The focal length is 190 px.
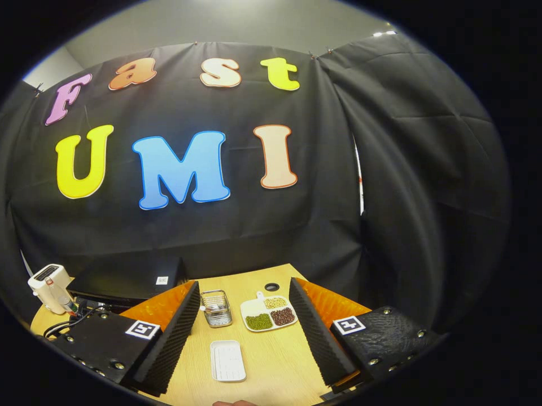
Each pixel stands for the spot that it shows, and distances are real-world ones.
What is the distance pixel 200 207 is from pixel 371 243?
784mm

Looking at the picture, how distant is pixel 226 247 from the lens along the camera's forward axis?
67.1cm

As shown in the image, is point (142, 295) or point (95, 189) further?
point (95, 189)

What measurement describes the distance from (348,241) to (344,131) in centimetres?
61.6

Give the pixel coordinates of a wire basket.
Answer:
(216, 308)

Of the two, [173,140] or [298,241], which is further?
[298,241]

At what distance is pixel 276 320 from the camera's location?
1.329 feet

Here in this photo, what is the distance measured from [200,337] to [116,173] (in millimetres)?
675

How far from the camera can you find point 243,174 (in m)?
0.69

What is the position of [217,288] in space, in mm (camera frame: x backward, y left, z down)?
(-560, 181, 351)

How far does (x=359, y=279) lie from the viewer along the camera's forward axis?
0.79 meters

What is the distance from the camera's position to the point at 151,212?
0.55 metres

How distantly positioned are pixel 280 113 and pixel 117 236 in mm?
903

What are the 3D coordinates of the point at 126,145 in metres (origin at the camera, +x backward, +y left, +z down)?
(-0.473, 0.512, -0.251)

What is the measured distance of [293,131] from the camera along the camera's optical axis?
2.493 ft

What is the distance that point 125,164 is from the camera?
1.578ft

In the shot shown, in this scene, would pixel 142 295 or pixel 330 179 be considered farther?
pixel 330 179

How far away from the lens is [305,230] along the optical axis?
0.80 m
